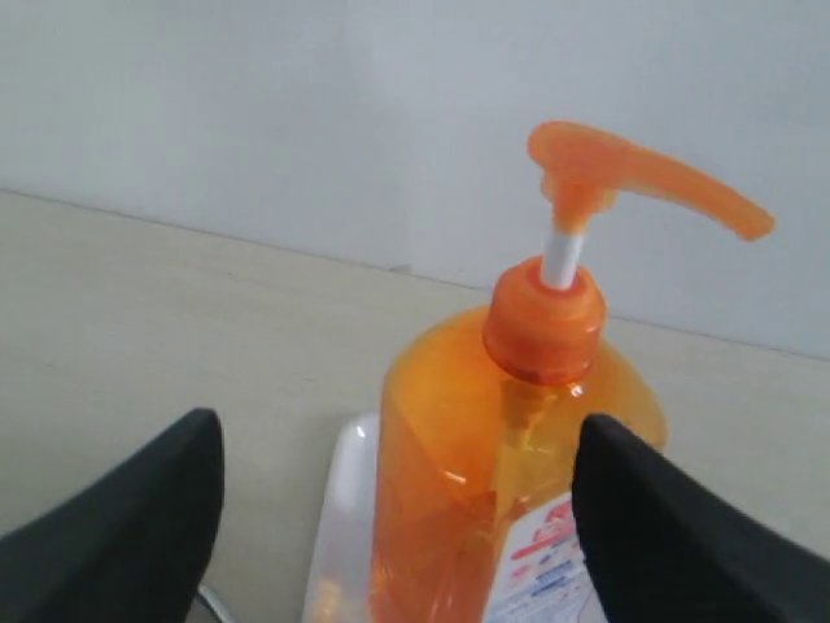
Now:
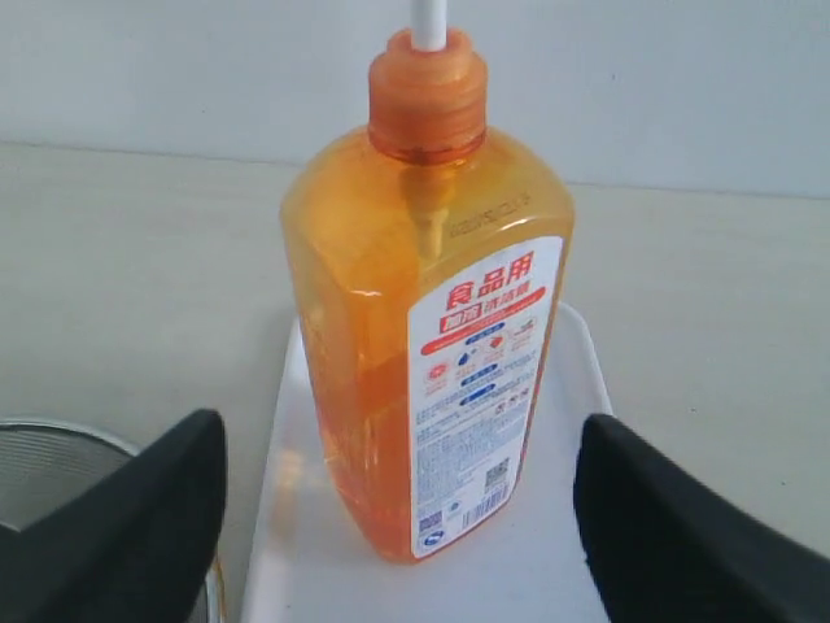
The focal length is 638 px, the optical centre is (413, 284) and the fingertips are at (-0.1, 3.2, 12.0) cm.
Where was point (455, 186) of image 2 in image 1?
[563, 406]
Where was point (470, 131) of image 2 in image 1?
[584, 360]
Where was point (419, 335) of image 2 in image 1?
[514, 543]
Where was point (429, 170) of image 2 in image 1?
[541, 389]
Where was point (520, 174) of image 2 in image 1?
[622, 398]
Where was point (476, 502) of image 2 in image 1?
out of view
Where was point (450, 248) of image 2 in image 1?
[556, 470]
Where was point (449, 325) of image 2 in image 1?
[542, 534]
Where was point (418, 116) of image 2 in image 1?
[539, 345]
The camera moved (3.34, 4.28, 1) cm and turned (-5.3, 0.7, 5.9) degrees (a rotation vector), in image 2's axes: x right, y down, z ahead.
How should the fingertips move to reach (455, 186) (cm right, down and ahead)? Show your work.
In image 1: (563, 406)
Lens distortion: small
Corrected for the turn = (563, 406) rotated by (5.3, -0.7, -5.9) degrees = (562, 330)
Parallax in y = 330 - 186 = 144 px
Pixels from centre = 330 - 284 = 46 px
Depth = (focal length * move down - pixels from centre * move ahead) / parallax = (638 * 4.28 - 46 * 1) / 144 = (2730.64 - 46) / 144 = 2684.64 / 144 = 18.6 cm
Right of the camera = (x - centre x) * depth / focal length = (455 - 413) * 18.6 / 638 = 1.2 cm
Down from the camera = (y - centre y) * depth / focal length = (186 - 284) * 18.6 / 638 = -2.9 cm
Offset = (right, down, depth) - fingertips = (1.2, -2.9, 18.6) - (-0.1, 3.2, 12.0) = (1.3, -6.1, 6.6) cm
Would closing now pinch that exact spot? no
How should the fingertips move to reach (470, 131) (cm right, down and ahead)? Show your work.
In image 1: (584, 360)
Lens distortion: small
Corrected for the turn = (584, 360) rotated by (5.3, -0.7, -5.9) degrees = (579, 283)
Parallax in y = 283 - 131 = 152 px
Pixels from centre = 283 - 284 = -1 px
Depth = (focal length * move down - pixels from centre * move ahead) / parallax = (638 * 4.28 - (-1) * 1) / 152 = (2730.64 - (-1)) / 152 = 2731.64 / 152 = 18.0 cm
Right of the camera = (x - centre x) * depth / focal length = (470 - 413) * 18.0 / 638 = 1.6 cm
Down from the camera = (y - centre y) * depth / focal length = (131 - 284) * 18.0 / 638 = -4.3 cm
Offset = (right, down, depth) - fingertips = (1.6, -4.3, 18.0) - (-0.1, 3.2, 12.0) = (1.7, -7.5, 6.0) cm
Would closing now pinch that exact spot? no
